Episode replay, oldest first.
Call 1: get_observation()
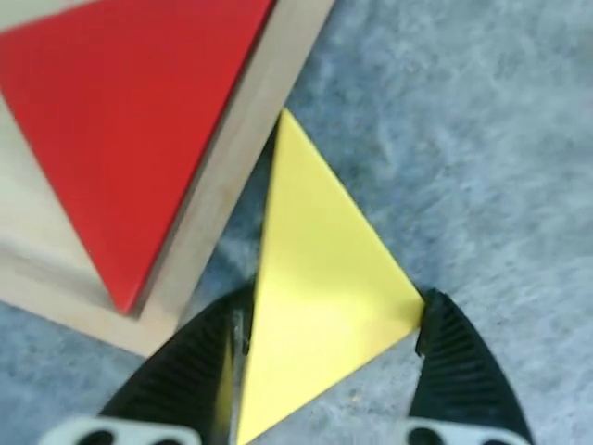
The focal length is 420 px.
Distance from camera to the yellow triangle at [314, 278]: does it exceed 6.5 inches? No.
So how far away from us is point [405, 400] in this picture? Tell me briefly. About 5.1 inches.
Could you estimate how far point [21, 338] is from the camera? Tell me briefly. Depth: 4.7 inches.
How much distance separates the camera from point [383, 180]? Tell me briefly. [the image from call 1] 4.0 inches.
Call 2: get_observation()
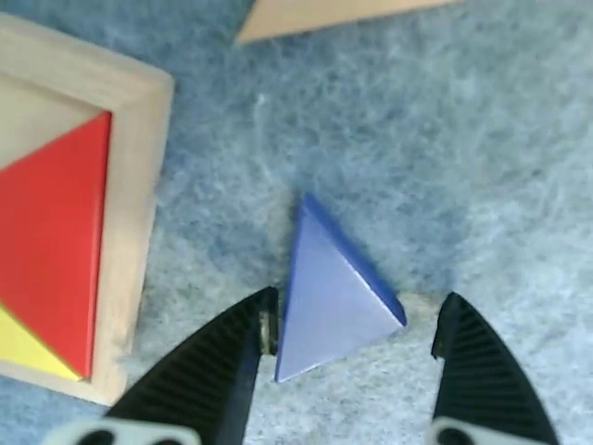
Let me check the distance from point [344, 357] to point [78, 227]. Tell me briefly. Around 3.5 inches.
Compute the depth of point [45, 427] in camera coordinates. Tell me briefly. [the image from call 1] 5.3 inches or so.
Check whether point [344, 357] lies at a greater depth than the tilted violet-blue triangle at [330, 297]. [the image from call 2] Yes.
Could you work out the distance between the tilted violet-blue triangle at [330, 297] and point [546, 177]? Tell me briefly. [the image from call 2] Straight line: 2.5 inches.
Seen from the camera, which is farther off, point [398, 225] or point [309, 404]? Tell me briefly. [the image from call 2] point [309, 404]
